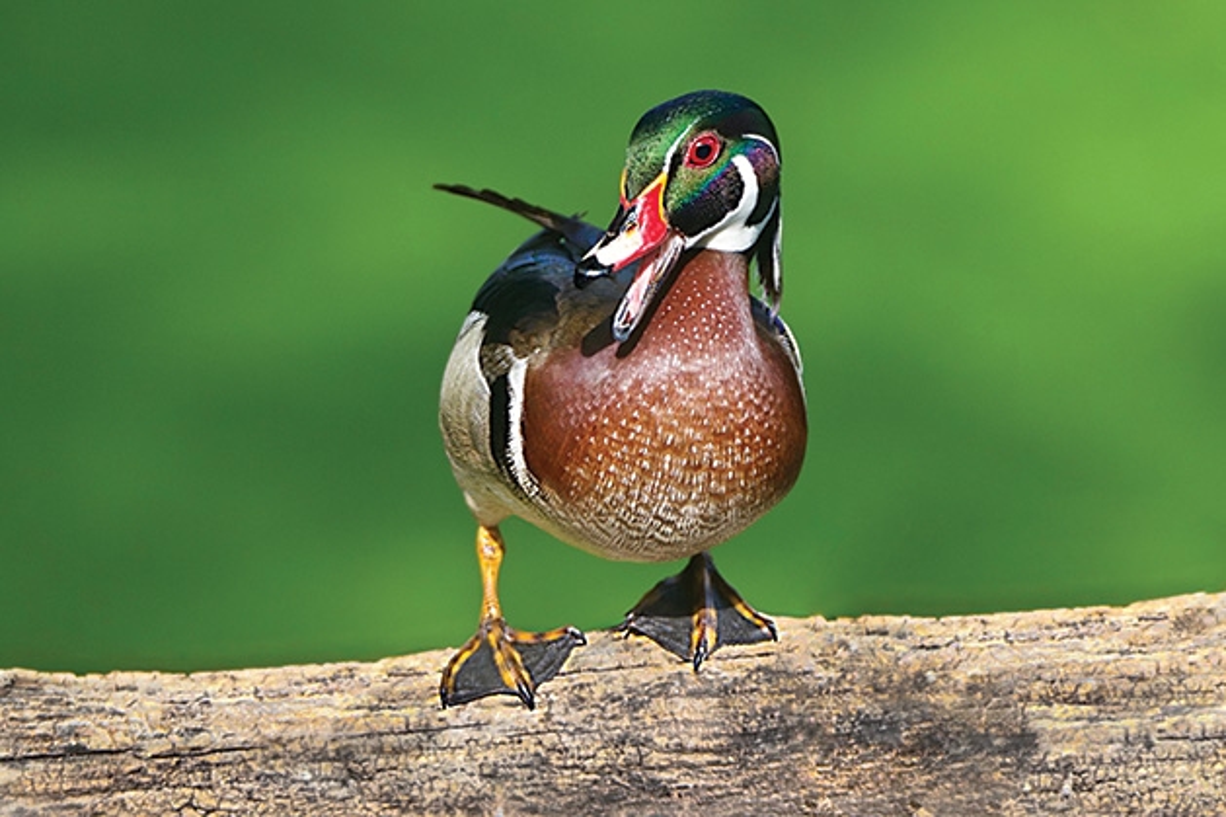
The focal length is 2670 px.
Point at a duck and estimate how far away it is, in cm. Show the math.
Location: (634, 389)
Endpoints: (535, 704), (716, 90)
Apparent size = √((716 − 535)² + (704 − 90)²) = 640 px
Physical size ≈ 26.5 cm
Depth = focal length × physical size ÷ apparent size = 2670 × 26.5 ÷ 640 = 110.6 cm
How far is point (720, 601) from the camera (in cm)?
122.6
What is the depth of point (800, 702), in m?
1.142
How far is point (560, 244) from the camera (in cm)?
123.7
